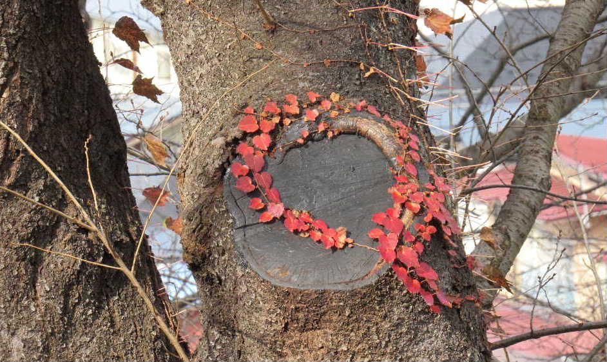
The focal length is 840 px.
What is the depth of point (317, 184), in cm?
121.1
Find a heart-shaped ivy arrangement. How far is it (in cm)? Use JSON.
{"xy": [406, 190], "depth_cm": 116.9}
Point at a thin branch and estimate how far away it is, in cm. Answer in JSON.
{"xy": [184, 149], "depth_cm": 130.5}
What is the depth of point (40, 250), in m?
1.279
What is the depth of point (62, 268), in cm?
127.9
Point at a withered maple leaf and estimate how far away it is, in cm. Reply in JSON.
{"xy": [440, 22], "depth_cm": 142.3}
